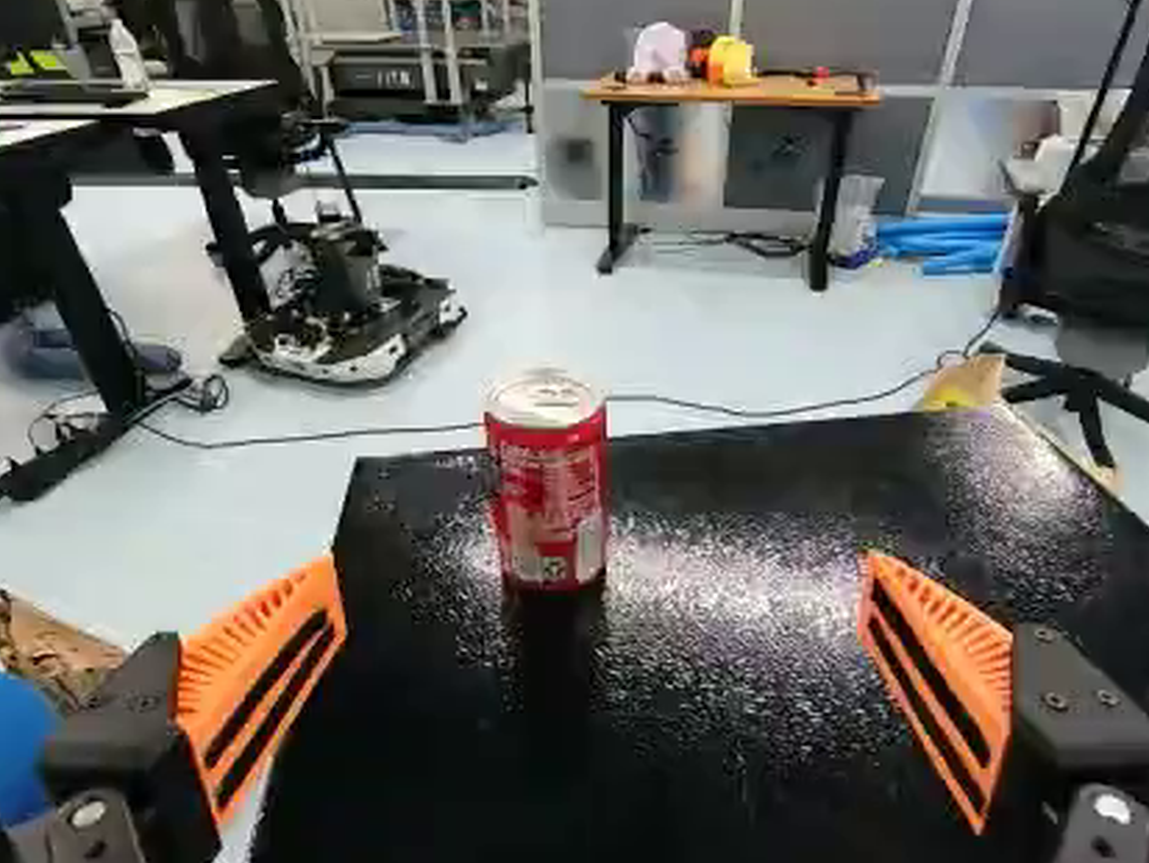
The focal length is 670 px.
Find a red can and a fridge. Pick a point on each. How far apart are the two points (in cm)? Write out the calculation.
Red can: pixel (549, 491), depth ≈ 30.9 cm
Fridge: pixel (708, 850), depth ≈ 24.7 cm
Offset across the image ≈ 14.2 cm
Depth offset = 30.9 - 24.7 = 6.2 cm
Total distance = √(offset across the image² + depth offset²) = √(14.2² + 6.2²) = 15.5 cm
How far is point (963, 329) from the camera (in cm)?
238.2
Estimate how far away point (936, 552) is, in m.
0.370
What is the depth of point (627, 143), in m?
3.000
